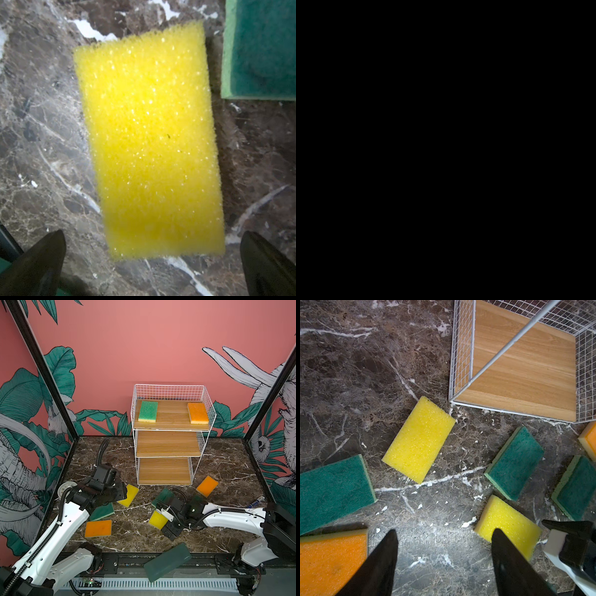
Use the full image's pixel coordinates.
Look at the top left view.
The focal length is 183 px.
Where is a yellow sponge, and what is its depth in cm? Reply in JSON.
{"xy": [149, 141], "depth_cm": 9.9}
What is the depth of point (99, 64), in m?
0.097
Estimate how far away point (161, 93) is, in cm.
9.6
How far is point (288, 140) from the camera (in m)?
0.110
